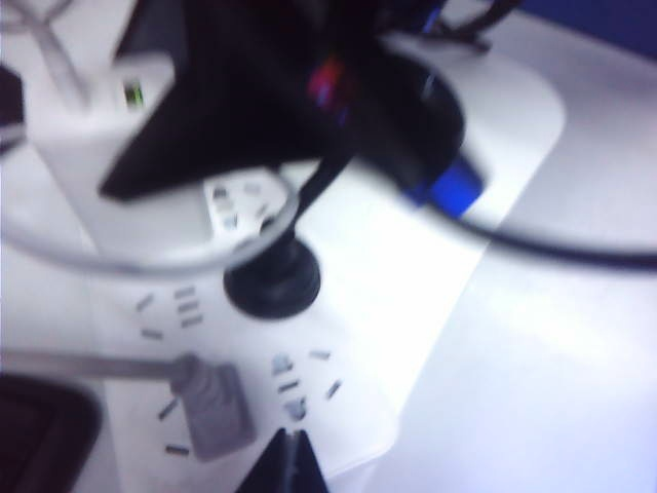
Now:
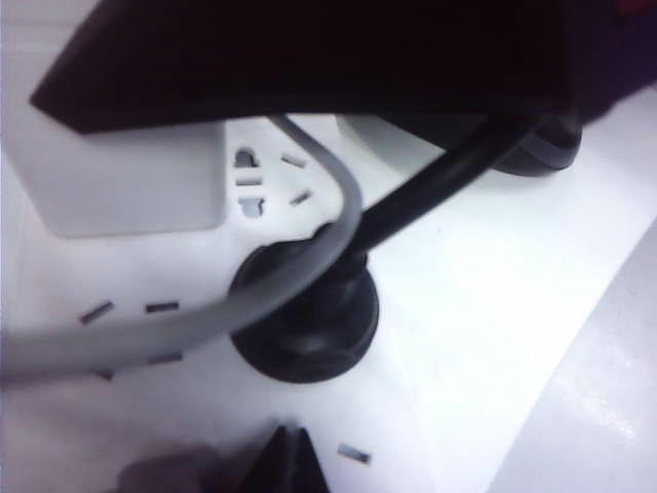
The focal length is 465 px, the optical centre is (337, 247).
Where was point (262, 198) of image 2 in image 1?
[235, 217]
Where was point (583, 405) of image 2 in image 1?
[479, 316]
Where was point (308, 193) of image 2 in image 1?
[265, 206]
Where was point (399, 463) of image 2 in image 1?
[345, 358]
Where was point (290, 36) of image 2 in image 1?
[229, 131]
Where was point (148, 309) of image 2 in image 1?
[176, 295]
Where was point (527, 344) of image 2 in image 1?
[436, 283]
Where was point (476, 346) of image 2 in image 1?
[401, 290]
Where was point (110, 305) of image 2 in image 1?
[152, 296]
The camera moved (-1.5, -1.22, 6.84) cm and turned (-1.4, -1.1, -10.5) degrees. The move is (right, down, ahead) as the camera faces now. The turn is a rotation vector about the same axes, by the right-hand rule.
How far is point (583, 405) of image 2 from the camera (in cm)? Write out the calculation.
In image 1: (479, 316)
Lens distortion: small
Corrected for the turn = (479, 316) rotated by (1.4, 1.1, 10.5) degrees = (474, 330)
Shift in x = 474 - 583 = -109 px
Pixels from centre = 474 - 337 = 137 px
Depth = (focal length * move right - pixels from centre * move ahead) / shift = (465 * (-1.5) - 137 * 6.84) / (-109) = (-697.5 - 937.08) / (-109) = -1634.58 / (-109) = 15.0 cm
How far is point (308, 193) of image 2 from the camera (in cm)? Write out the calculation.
In image 1: (265, 206)
Lens distortion: small
Corrected for the turn = (265, 206) rotated by (1.4, 1.1, 10.5) degrees = (284, 183)
Shift in x = 284 - 308 = -24 px
Pixels from centre = 284 - 337 = -53 px
Depth = (focal length * move right - pixels from centre * move ahead) / shift = (465 * (-1.5) - (-53) * 6.84) / (-24) = (-697.5 - (-362.52)) / (-24) = -334.98 / (-24) = 14.0 cm
